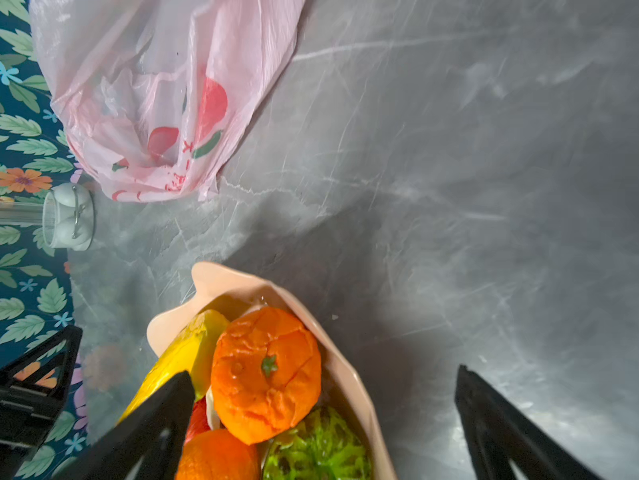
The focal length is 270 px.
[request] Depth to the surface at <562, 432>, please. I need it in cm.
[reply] approximately 13.3cm
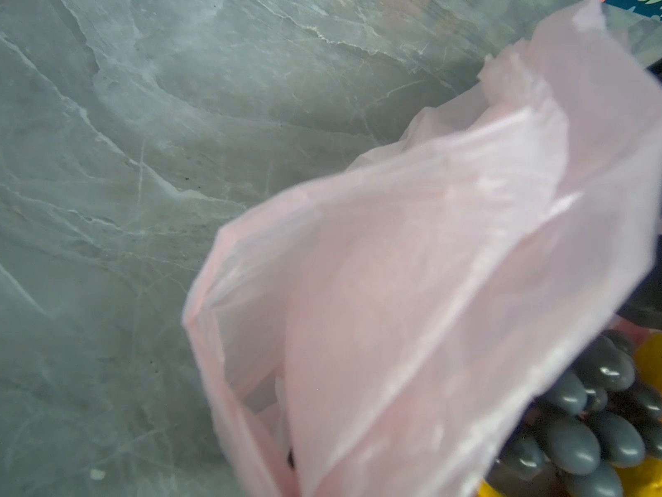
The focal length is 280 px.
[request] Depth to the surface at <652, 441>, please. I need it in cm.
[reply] approximately 12.7cm
